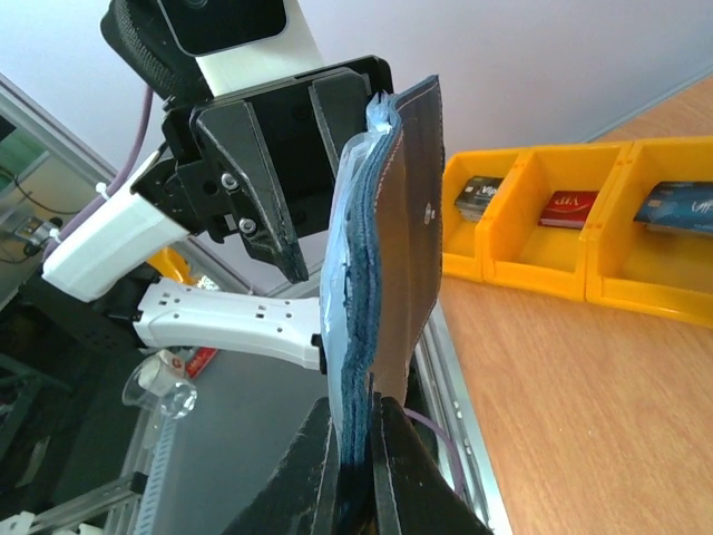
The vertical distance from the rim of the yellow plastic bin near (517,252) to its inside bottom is 7.4 cm.
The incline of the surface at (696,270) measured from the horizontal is 1°.
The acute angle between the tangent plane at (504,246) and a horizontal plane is 87°.
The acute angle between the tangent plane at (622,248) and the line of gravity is 3°.
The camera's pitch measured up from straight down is 54°.
